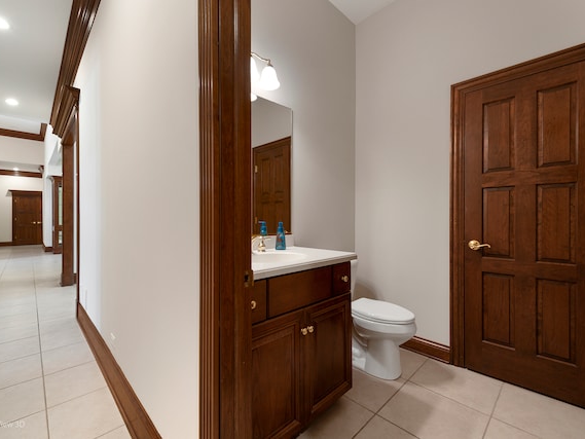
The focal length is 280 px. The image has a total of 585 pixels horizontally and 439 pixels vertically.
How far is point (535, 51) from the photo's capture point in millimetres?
1802

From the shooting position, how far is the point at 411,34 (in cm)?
236

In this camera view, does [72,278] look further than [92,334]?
Yes

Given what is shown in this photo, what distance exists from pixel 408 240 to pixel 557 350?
1.10 m

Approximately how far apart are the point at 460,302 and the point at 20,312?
443cm

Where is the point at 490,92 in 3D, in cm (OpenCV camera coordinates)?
(138, -89, 197)

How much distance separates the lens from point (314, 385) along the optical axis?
1.36 m

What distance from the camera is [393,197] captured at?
2.47m

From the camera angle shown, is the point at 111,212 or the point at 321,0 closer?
the point at 111,212

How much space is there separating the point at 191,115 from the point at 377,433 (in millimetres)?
1709

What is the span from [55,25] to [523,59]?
3.89 meters

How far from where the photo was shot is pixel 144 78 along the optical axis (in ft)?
4.22

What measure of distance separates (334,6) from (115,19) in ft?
5.97

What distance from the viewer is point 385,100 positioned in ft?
8.25

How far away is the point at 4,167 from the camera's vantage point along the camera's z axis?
8.48 m

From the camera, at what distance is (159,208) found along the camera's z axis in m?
1.14

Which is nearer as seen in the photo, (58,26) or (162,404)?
(162,404)

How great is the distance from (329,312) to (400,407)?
773mm

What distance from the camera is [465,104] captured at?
6.82 ft

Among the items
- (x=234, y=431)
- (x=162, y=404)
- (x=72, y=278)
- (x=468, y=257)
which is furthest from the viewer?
(x=72, y=278)

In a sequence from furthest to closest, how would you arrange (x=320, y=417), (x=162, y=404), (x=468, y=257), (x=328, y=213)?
(x=328, y=213) → (x=468, y=257) → (x=320, y=417) → (x=162, y=404)

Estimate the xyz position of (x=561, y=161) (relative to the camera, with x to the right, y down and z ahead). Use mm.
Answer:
(1639, -351, 1729)

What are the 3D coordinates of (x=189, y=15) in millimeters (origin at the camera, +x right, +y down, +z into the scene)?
(-353, -696, 933)
